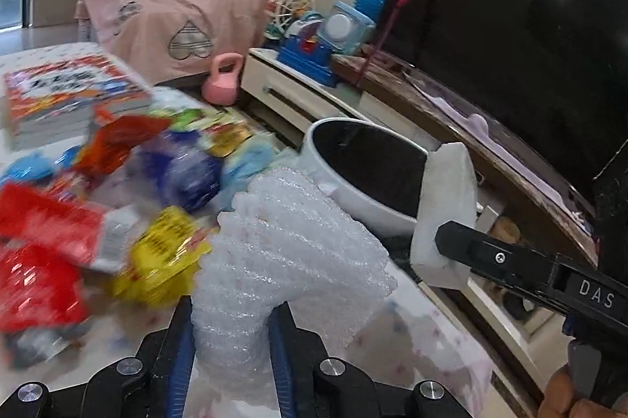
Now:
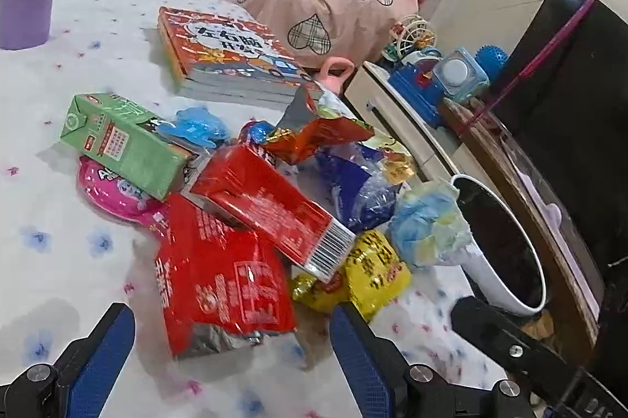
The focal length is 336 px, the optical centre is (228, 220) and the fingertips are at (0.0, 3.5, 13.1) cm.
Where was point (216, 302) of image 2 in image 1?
[3, 310]
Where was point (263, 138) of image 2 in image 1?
[69, 163]
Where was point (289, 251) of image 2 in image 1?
[68, 253]
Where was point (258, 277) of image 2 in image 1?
[32, 282]
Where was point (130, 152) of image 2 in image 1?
out of view
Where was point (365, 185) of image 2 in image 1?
[171, 168]
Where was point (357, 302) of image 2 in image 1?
[152, 282]
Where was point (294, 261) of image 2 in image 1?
[77, 261]
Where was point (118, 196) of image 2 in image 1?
out of view
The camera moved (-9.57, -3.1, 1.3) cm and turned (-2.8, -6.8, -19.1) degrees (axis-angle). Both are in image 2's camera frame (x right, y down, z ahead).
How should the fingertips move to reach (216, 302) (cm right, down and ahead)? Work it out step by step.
Same point in image 1: (3, 310)
Lens distortion: too large to triangulate
Depth by eye: about 13.2 cm
Right of the camera = (x - centre x) * depth / focal length = (216 - 228) * 13.2 / 336 = -0.5 cm
Down from the camera = (y - centre y) * depth / focal length = (302 - 220) * 13.2 / 336 = 3.2 cm
From the fingertips = (right, down, depth) - fingertips = (-0.5, 3.2, 13.2) - (0.0, 3.5, 13.1) = (-0.5, -0.3, 0.1) cm
Would closing now pinch that exact spot? yes
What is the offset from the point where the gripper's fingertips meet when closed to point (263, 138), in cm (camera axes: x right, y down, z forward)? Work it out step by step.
Same point in image 1: (69, 163)
Lens distortion: too large to triangulate
Depth by eye: about 23.6 cm
Right of the camera = (x - centre x) * depth / focal length = (263 - 228) * 23.6 / 336 = 2.5 cm
Down from the camera = (y - centre y) * depth / focal length = (138 - 220) * 23.6 / 336 = -5.8 cm
From the fingertips = (right, down, depth) - fingertips = (2.5, -5.8, 23.6) - (0.0, 3.5, 13.1) = (2.5, -9.3, 10.5) cm
Would closing now pinch that exact spot? no
